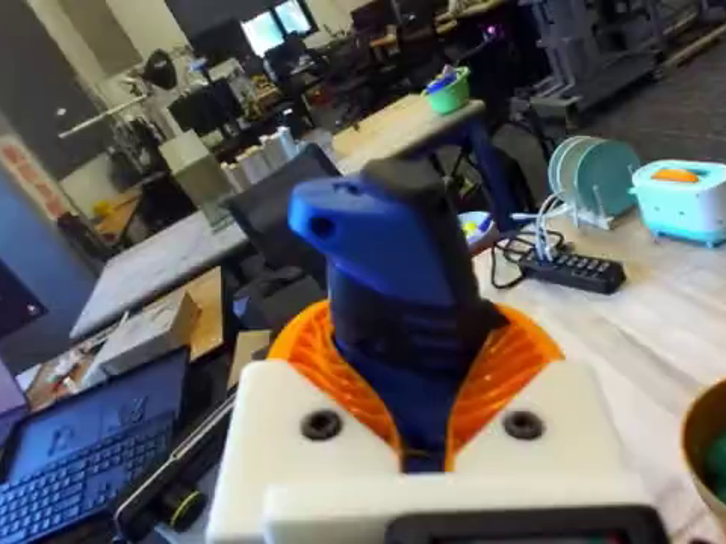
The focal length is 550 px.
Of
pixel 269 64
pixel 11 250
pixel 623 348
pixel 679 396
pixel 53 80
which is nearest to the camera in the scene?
pixel 679 396

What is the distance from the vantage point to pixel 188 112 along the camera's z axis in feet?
14.91

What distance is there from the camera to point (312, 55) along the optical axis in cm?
480.7

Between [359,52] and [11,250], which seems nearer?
[11,250]

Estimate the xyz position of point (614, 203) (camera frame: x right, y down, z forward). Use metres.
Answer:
(0.371, -0.102, 0.785)

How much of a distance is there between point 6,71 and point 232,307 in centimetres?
320.8

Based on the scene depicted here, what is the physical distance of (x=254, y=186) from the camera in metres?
2.13

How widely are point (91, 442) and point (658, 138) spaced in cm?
271.8

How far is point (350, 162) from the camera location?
2.25 meters

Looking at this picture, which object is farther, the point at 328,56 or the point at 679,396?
the point at 328,56

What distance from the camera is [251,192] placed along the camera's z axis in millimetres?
2132

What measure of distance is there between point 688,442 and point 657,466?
7.7cm

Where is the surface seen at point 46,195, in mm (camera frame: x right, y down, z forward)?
(-1667, -407, 3092)

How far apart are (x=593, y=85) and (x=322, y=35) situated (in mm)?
2637

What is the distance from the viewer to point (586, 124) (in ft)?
10.26

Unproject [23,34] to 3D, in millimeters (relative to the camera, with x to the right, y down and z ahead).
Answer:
(-2457, -1739, 4248)

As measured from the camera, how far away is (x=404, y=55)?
14.485 ft

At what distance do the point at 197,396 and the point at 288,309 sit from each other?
509 millimetres

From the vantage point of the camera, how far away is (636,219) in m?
0.74

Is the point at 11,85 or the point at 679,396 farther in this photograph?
the point at 11,85

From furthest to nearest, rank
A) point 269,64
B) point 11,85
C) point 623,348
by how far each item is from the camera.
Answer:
1. point 269,64
2. point 11,85
3. point 623,348

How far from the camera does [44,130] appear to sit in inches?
159.94

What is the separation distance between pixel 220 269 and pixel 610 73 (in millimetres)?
2853
